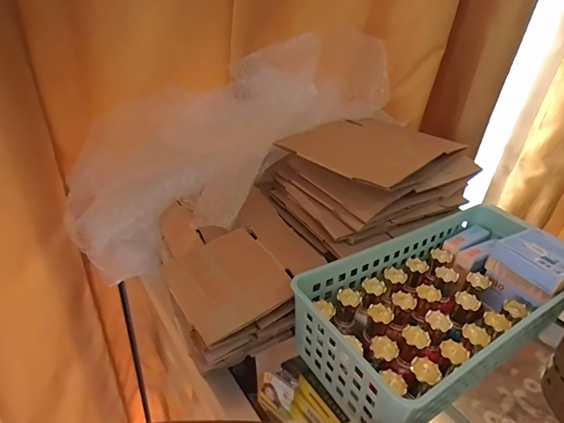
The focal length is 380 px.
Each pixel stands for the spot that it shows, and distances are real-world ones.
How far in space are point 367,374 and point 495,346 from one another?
98 millimetres

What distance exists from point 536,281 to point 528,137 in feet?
2.23

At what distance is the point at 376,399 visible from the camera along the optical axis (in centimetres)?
26.5

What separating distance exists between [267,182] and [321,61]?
0.23 meters

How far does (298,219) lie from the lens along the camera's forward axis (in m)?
0.45

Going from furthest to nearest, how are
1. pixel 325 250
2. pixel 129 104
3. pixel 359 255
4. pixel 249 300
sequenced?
1. pixel 129 104
2. pixel 325 250
3. pixel 359 255
4. pixel 249 300

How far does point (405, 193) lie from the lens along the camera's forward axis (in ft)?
1.35

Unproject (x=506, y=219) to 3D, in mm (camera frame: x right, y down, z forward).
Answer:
(263, 9, 444)

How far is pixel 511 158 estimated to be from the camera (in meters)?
0.93

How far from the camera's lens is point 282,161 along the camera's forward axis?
49.4 centimetres

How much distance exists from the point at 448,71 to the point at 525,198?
19.17 inches

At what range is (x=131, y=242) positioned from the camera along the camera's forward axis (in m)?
0.45

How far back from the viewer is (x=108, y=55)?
0.43m

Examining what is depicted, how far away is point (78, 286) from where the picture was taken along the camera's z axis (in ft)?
1.77

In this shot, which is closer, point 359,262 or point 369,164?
point 359,262

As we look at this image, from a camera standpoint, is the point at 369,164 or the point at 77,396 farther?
the point at 77,396

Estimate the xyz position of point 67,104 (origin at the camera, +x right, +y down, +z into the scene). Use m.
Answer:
(-0.236, -0.117, 0.416)

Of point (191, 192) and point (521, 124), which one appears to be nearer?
point (191, 192)

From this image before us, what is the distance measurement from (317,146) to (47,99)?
0.956 ft

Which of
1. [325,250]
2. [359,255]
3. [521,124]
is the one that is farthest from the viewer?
[521,124]

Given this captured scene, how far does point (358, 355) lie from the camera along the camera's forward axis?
0.28 m

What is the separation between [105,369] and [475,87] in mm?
746

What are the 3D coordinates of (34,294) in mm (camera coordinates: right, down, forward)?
(-330, 111, 505)
